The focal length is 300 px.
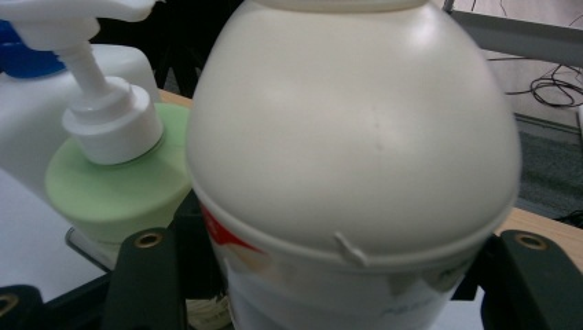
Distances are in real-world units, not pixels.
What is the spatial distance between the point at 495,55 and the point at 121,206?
2.178 m

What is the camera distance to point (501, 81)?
1594 mm

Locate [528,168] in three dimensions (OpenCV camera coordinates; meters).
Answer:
(0.961, 0.011, 1.193)

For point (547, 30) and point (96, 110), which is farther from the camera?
point (547, 30)

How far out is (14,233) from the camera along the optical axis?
1.080ft

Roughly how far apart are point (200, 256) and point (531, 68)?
7.169 feet

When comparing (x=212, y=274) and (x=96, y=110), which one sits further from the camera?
(x=96, y=110)

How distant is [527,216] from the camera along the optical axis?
34.8cm

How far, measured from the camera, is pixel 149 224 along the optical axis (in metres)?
0.128

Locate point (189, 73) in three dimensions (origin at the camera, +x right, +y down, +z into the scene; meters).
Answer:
(-0.464, -0.423, 1.365)

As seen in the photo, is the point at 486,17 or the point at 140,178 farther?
the point at 486,17

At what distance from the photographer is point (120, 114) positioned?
0.400ft

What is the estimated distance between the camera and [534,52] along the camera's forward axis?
130.8cm

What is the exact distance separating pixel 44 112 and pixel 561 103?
1976 millimetres

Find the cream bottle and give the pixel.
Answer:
(351, 138)

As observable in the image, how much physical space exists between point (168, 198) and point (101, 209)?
27 mm

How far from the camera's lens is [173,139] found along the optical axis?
0.467 feet

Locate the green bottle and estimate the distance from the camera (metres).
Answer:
(117,186), 0.127 metres

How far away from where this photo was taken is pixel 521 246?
0.222 feet
